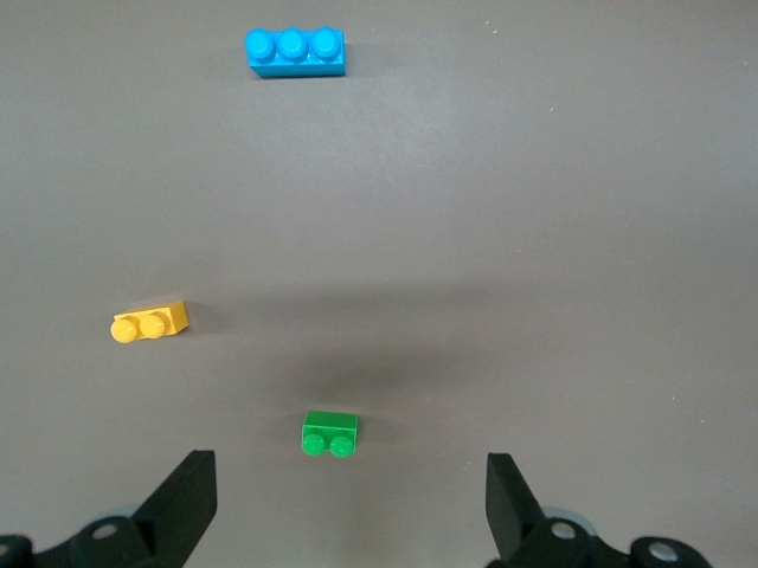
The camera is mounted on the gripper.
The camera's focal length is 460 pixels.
<question>If this photo were flipped upside down, would the yellow block at (x=151, y=322) appear above the blue brick at (x=293, y=52)?</question>
<answer>Yes.</answer>
<question>For someone opposite the camera, to bring the green brick at (x=327, y=431) closer to the yellow block at (x=151, y=322), should I say move it to your right or left?</question>
<answer>Right.</answer>
<question>If the green brick at (x=327, y=431) were moved to the opposite side of the gripper, would it then be to the left of the gripper from the camera's view?</question>
<answer>No.</answer>
<question>If this photo were printed on thin paper and held up to a light, would the yellow block at (x=151, y=322) look to the right or left of the blue brick at (x=293, y=52) when seen from the front?</question>
<answer>Left.</answer>
